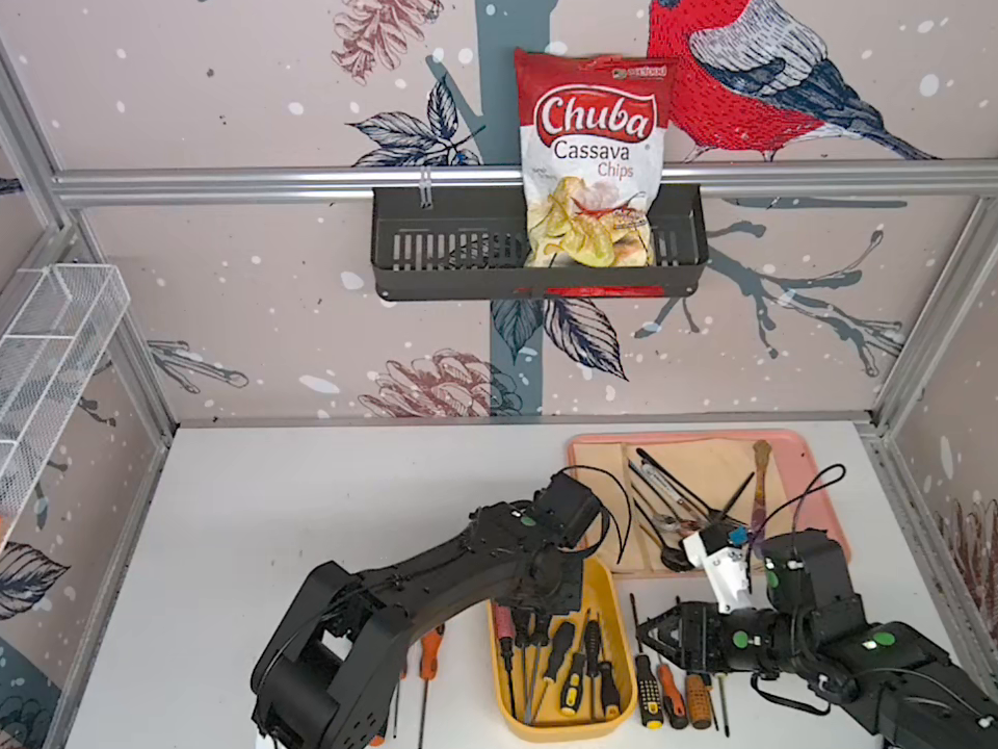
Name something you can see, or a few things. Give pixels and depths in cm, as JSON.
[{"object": "brown handled screwdriver", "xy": [701, 706], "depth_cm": 90.1}, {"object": "Chuba cassava chips bag", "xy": [594, 127], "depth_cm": 83.0}, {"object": "black spoon", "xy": [718, 521], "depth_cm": 109.5}]
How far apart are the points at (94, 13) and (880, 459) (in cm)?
121.7
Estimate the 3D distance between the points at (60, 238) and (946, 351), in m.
1.25
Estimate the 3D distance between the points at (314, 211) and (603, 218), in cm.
39.8
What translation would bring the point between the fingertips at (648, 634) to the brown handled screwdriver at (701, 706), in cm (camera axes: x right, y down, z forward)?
8.2, 10.4, 8.7
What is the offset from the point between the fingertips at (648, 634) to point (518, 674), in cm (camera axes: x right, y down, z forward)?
-13.5, 7.5, 12.5
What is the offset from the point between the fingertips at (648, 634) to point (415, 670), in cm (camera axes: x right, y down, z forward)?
-26.4, 7.2, 13.4
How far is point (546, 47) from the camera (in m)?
0.87
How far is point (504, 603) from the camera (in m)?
0.89
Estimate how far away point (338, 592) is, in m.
0.56
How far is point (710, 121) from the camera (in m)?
0.93
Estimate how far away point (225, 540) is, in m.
1.10
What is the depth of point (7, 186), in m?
0.90
